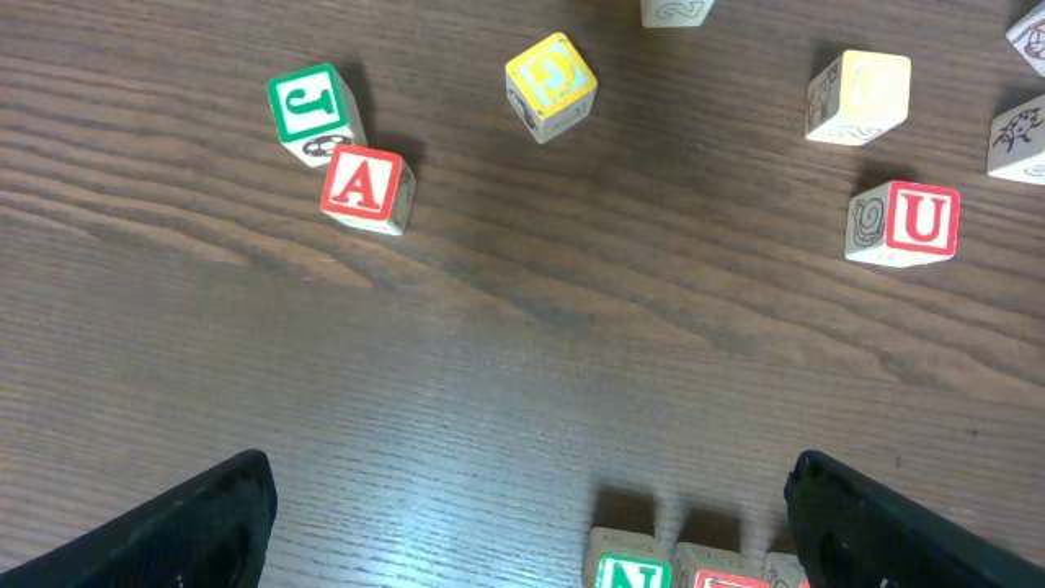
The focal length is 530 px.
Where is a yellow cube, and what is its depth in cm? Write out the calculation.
Position in the image: (858, 105)
Opposite edges: (855, 144), (862, 51)
Apparent span = √((862 - 855)² + (144 - 51)²) = 93 px
Real span ≈ 4.0 cm
Depth = focal length × real span / apparent span = 530 × 4.0 / 93 = 22.8 cm
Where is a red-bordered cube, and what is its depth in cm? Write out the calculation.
Position in the image: (371, 182)
Opposite edges: (327, 180), (412, 199)
Apparent span = √((412 - 327)² + (199 - 180)²) = 87 px
Real span ≈ 3.6 cm
Depth = focal length × real span / apparent span = 530 × 3.6 / 87 = 21.9 cm
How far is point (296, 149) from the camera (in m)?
0.232
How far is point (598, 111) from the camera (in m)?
0.257
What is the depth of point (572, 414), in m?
0.246
